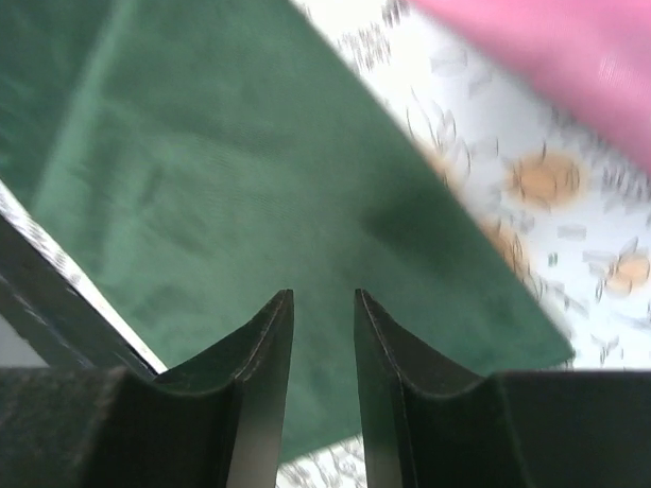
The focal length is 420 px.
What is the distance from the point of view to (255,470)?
0.243 ft

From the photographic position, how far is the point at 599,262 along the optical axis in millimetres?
153

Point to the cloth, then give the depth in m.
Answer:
[199, 167], 0.217 m

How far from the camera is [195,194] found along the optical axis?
22.5 centimetres

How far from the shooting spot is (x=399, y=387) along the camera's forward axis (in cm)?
6.6

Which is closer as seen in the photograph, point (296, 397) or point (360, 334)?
point (360, 334)

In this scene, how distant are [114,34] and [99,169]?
80 mm

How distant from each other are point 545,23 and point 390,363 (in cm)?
11.4

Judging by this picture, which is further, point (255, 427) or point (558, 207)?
point (558, 207)

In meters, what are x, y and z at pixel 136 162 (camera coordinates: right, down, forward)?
(-0.107, -0.046, 0.235)

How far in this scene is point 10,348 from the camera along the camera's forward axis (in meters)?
0.416

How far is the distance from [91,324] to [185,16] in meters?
0.251

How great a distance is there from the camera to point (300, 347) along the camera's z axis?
0.236 m

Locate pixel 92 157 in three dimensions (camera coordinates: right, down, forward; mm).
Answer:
(-139, -52, 248)

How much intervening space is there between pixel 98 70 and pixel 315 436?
0.246 metres

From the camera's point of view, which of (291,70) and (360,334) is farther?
(291,70)

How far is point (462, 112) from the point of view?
6.06 inches

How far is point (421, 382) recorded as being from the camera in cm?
7.2
